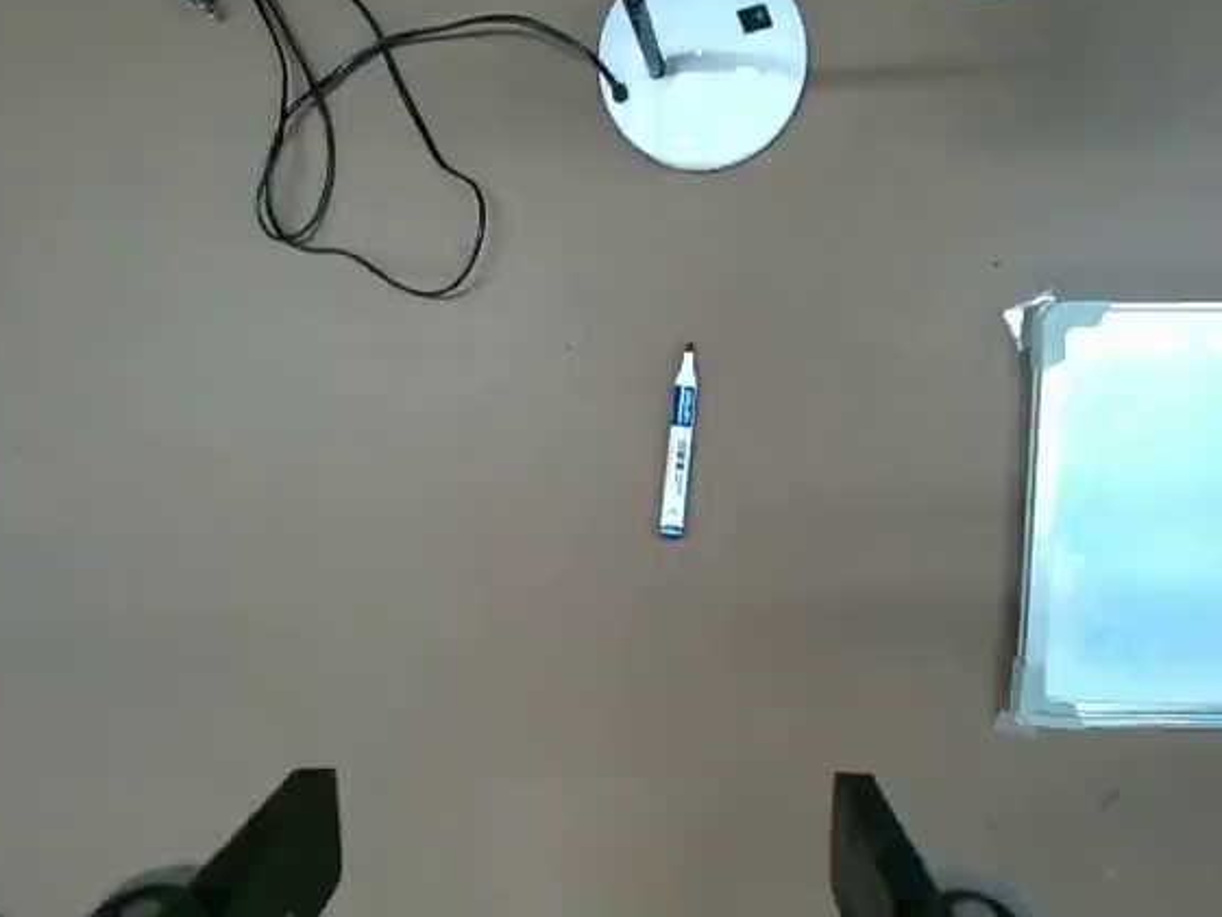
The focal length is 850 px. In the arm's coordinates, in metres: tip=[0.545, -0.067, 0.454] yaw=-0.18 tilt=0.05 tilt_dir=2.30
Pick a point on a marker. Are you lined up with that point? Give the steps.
Marker: pixel (676, 445)
Going straight down, the gripper lands at: (658, 522)
Gap right in the picture: about 0.013 m
Gap up in the picture: about 0.053 m
Picture right, in the arm's axes = (cos(yaw), sin(yaw)) = (cos(-0.18), sin(-0.18)) = (0.984, -0.179)
Picture up, in the arm's axes = (-sin(yaw), cos(yaw)) = (0.179, 0.984)
Move = gap right * picture right + gap up * picture up = 0.013 * (0.984, -0.179) + 0.053 * (0.179, 0.984) = (0.022, 0.050) m
Goal = tip + move = (0.545, -0.067) + (0.022, 0.050) = (0.567, -0.017) m
Length of the move = sqrt(0.022^2 + 0.050^2) = 0.055 m
Lined up (within 0.02 m)? 0.055 >= 0.02, so no
